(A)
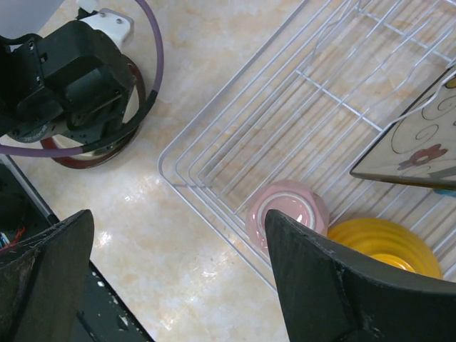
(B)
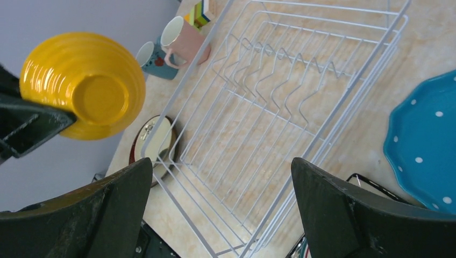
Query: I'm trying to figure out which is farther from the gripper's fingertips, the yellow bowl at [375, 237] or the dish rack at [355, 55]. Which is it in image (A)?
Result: dish rack
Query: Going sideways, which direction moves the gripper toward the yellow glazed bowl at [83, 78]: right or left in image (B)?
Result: left
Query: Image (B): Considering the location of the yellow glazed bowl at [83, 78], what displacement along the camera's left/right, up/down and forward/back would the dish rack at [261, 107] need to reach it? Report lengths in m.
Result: 0.208 left, then 0.004 up, then 0.249 back
